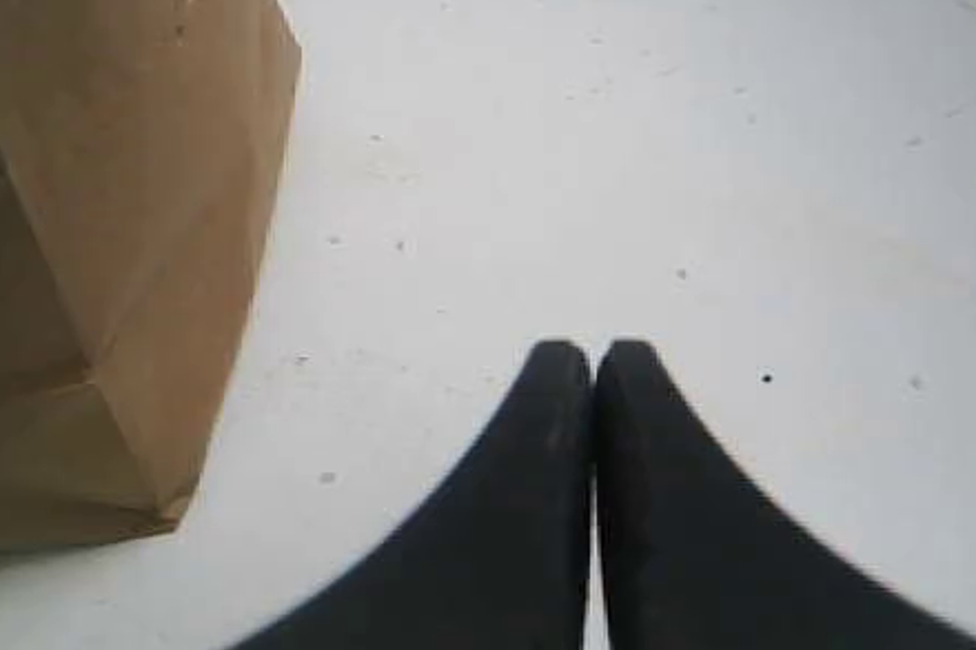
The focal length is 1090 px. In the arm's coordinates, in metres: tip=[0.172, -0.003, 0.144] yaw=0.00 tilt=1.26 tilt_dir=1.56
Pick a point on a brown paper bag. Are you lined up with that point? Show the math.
Brown paper bag: at (49, 116)
Where the gripper would land if it went straight down: below the image
Offset right in the image ≈ -0.120 m
Offset up in the image ≈ 0.135 m
Image right, in the arm's axes = (cos(yaw), sin(yaw)) = (cos(0.00), sin(0.00)) = (1.000, 0.000)
Image up, in the arm's axes = (-sin(yaw), cos(yaw)) = (0.000, 1.000)
Move = offset right × image right + offset up × image up = -0.120 × (1.000, 0.000) + 0.135 × (0.000, 1.000) = (-0.120, 0.135) m
New position = tip + move = (0.172, -0.003) + (-0.120, 0.135) = (0.052, 0.132) m
Length of the move = √((-0.120)² + 0.135²) = 0.181 m
Lined up (within 0.02 m)? 0.181 ≥ 0.02, so no
